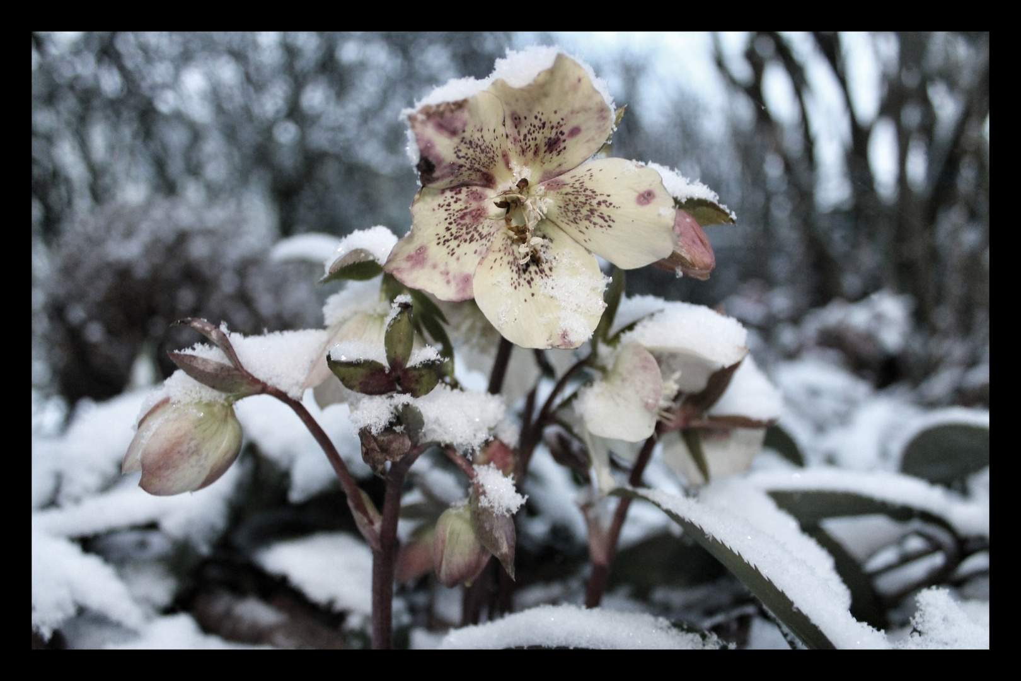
**How broad is the hellebore flower seen at <528, 201>? Roughly is fine.**
6 cm

**Measure longest side of the purple speckled petal seen at <615, 210>. Roughly is fine.**
3 cm

**Quick one: depth of the flower bud seen at <183, 446>? Roughly is fine.**
18 cm

**Jaw opening for the flower bud seen at <183, 446>? Roughly is fine.**
2 cm

**How much is the width of the purple speckled petal seen at <615, 210>? Roughly is fine.**
2 cm

**From the camera, how far is the flower stem seen at <387, 552>? Roughly is fine.**
19 cm

**How far away from the viewer does the hellebore flower seen at <528, 201> sit? Roughly is fine.**
19 cm

